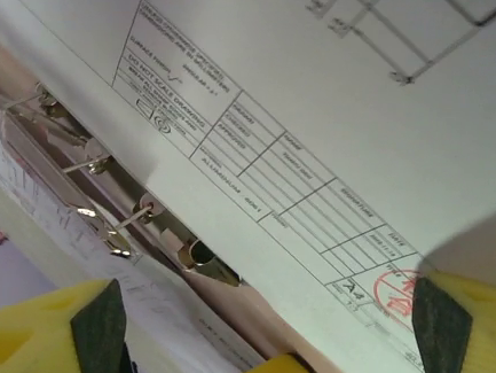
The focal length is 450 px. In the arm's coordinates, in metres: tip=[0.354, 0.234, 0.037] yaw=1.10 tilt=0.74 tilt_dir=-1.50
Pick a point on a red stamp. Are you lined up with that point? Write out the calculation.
Red stamp: at (394, 285)
Going straight down, the gripper lands at: (321, 231)
Gap right in the image ≈ 0.019 m
Gap up in the image ≈ -0.006 m
Image right, in the arm's axes = (cos(yaw), sin(yaw)) = (cos(1.10), sin(1.10)) = (0.454, 0.891)
Image up, in the arm's axes = (-sin(yaw), cos(yaw)) = (-0.891, 0.454)
Move = gap right * image right + gap up * image up = 0.019 * (0.454, 0.891) + (-0.006) * (-0.891, 0.454) = (0.014, 0.014) m
New position = tip + move = (0.354, 0.234) + (0.014, 0.014) = (0.368, 0.248) m
Distance to move = sqrt(0.014^2 + 0.014^2) = 0.01980 m
Lined up (within 0.02 m)? 0.01980 < 0.02, so yes
